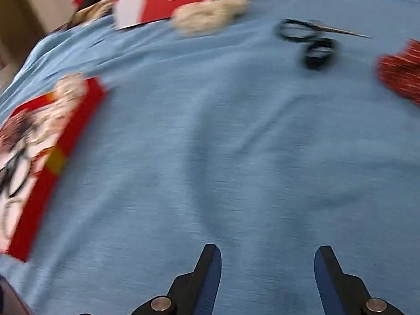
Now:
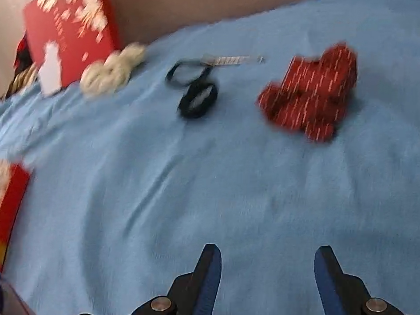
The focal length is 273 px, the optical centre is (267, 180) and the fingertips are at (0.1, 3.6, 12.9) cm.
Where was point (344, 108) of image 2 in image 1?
out of view
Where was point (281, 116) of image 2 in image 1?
[398, 82]
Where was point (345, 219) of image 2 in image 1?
out of view
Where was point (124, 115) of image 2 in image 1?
[231, 53]
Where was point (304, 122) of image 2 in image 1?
[418, 91]
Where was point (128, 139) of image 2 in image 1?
[239, 73]
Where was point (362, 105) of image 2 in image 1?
out of view
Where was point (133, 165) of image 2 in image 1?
[246, 97]
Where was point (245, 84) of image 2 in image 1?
[356, 52]
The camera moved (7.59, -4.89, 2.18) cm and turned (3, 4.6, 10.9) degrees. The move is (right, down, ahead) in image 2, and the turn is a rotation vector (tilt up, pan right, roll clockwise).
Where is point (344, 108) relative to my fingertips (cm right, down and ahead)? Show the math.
In image 1: out of view, so can't triangulate
Depth ≈ 19.9 cm
Right of the camera ≈ 5.9 cm
Down from the camera ≈ -5.5 cm
Offset = (right, down, depth) − fingertips = (5.9, -5.5, 19.9) − (0.1, 3.6, 12.9) = (5.8, -9.1, 7.0) cm
Is that point where the fingertips would close? no
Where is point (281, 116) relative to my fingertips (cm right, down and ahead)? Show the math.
In image 1: (398, 82)
Lens distortion: too large to triangulate
Depth ≈ 21.9 cm
Right of the camera = (x − centre x) × depth ÷ focal length = (281 − 267) × 21.9 ÷ 273 = 1.1 cm
Down from the camera = (y − centre y) × depth ÷ focal length = (116 − 180) × 21.9 ÷ 273 = -5.1 cm
Offset = (right, down, depth) − fingertips = (1.1, -5.1, 21.9) − (0.1, 3.6, 12.9) = (1.0, -8.7, 9.0) cm
Is that point where the fingertips would close? no
